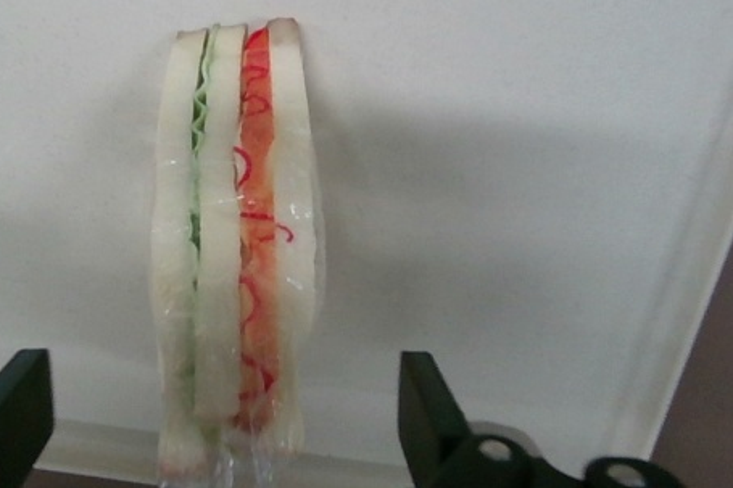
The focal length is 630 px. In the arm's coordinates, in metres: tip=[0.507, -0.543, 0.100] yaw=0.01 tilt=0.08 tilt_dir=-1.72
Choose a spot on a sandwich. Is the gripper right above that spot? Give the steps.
Sandwich: at (236, 250)
Going straight down, the gripper lands at: (235, 323)
Error right in the picture: about 0.000 m
Error up in the picture: about 0.021 m
Picture right, in the arm's axes = (cos(yaw), sin(yaw)) = (cos(0.01), sin(0.01)) = (1.000, 0.010)
Picture up, in the arm's axes = (-sin(yaw), cos(yaw)) = (-0.010, 1.000)
Move = error right * picture right + error up * picture up = 0.000 * (1.000, 0.010) + 0.021 * (-0.010, 1.000) = (0.000, 0.021) m
Target = tip + move = (0.507, -0.543) + (0.000, 0.021) = (0.507, -0.522) m
Length of the move = sqrt(0.000^2 + 0.021^2) = 0.021 m
Lined up (within 0.02 m)? 0.021 >= 0.02, so no
